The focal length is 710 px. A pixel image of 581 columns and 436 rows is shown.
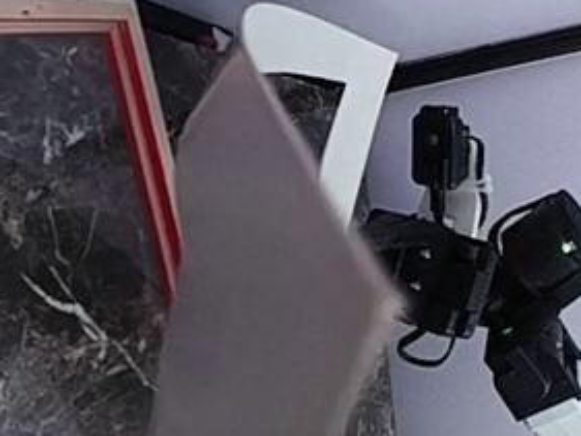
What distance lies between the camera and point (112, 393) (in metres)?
0.415

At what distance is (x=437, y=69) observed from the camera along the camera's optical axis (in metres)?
0.967

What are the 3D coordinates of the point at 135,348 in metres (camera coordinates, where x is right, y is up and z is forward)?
(-0.097, -0.084, 0.440)

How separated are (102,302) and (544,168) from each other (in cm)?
70.8

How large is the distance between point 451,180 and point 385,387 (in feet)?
1.670

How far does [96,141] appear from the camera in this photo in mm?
431

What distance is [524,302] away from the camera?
530 mm

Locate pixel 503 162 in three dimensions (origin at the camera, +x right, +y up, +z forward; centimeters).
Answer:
(29.7, 7.3, 95.8)

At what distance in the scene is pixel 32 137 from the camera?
377 mm

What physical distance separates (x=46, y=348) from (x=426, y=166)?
10.73 inches

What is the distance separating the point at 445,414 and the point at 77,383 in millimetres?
723

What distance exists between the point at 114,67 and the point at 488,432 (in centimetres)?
77.2

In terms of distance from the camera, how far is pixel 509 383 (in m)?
0.528

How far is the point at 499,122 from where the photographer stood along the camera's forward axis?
96.0 cm

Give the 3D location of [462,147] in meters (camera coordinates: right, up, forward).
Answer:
(0.116, 0.046, 0.470)

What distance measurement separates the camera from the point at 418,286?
462mm

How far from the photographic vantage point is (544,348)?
0.518 meters
